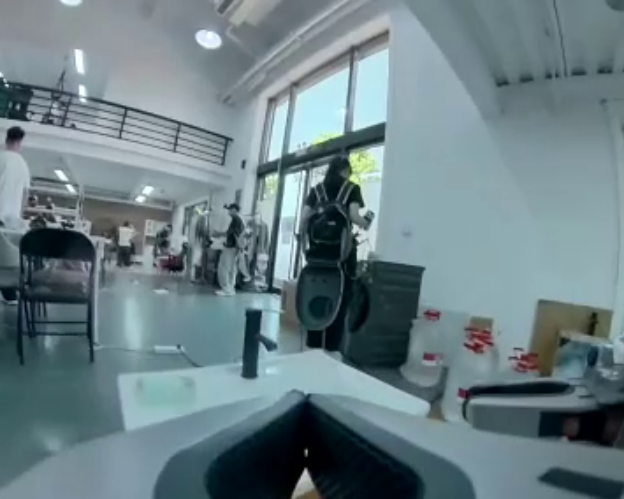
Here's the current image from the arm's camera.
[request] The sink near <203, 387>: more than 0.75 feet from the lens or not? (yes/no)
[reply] yes
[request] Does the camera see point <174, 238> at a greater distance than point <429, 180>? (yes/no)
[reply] yes
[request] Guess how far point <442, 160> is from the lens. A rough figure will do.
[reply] 8 feet
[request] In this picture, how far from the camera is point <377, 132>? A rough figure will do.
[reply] 11 feet
